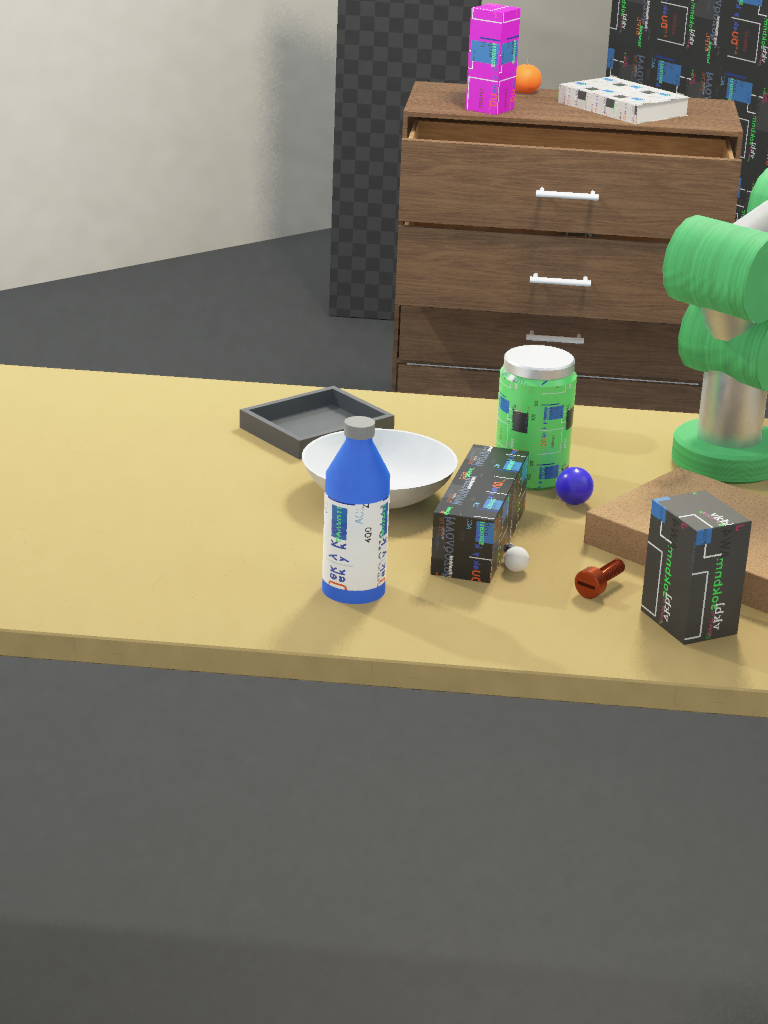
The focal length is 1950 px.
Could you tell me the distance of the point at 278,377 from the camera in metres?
4.740

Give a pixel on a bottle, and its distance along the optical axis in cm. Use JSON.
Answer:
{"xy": [356, 518], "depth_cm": 191.0}

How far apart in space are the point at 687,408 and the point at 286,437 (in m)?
1.746

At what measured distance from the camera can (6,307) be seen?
5133mm

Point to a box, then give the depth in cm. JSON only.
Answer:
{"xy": [695, 566], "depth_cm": 186.3}

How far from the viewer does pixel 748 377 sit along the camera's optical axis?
2.213 m

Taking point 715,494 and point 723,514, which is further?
point 715,494

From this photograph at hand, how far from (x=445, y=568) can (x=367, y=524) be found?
13.1 cm

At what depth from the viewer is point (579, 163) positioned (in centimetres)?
353.2

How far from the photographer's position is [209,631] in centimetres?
188.5

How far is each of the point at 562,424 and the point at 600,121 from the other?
1.639m

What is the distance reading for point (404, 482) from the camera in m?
2.220

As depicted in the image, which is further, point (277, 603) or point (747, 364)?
point (747, 364)

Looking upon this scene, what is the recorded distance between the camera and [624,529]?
81.04 inches

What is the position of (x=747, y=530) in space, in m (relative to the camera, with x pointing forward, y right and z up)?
(1.874, 0.349, -0.018)

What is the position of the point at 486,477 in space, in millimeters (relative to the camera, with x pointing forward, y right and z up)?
(2074, 109, 37)

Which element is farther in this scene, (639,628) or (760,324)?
(760,324)

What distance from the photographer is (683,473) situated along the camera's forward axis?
7.188 ft

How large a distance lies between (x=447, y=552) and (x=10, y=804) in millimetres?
1259
